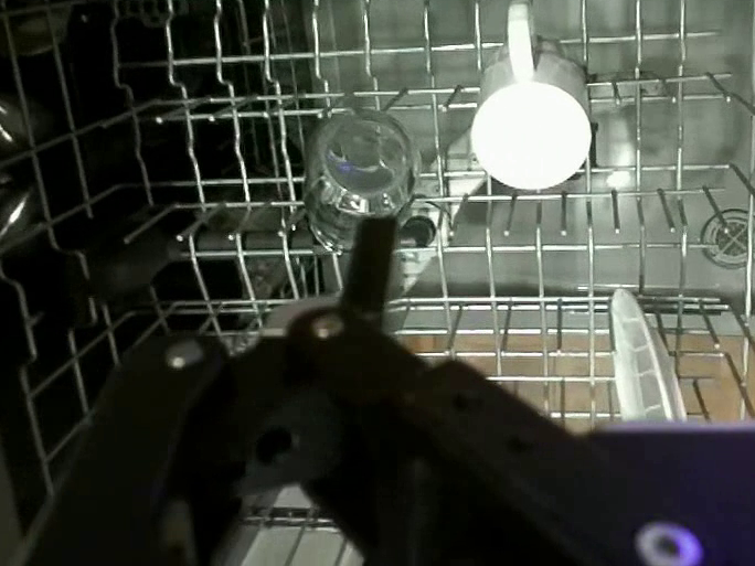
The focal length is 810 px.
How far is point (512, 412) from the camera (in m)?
0.091
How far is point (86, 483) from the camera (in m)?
0.085
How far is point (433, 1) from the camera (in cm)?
106.6
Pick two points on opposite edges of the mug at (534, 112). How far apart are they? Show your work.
Real size ≈ 11.4 cm
Edges: (520, 189), (549, 40)
Apparent size = √((549 - 520)² + (189 - 40)²) = 152 px
